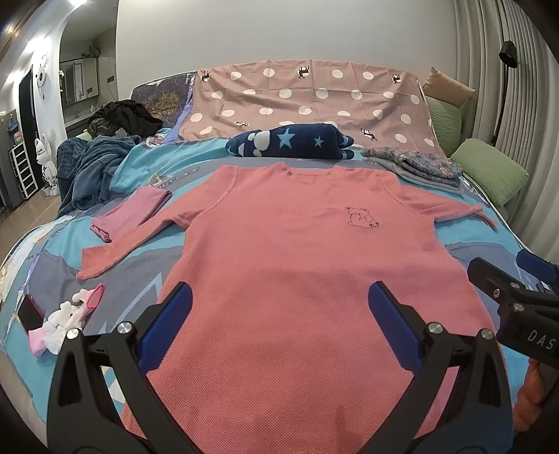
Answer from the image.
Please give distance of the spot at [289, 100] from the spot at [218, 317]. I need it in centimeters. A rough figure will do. 114 centimeters
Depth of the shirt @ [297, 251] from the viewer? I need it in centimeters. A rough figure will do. 25 centimeters
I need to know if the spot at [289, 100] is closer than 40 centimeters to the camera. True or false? false
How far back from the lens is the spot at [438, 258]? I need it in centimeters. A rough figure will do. 24 centimeters
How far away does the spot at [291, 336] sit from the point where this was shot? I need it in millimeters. 168 millimeters
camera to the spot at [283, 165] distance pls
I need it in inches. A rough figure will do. 18 inches
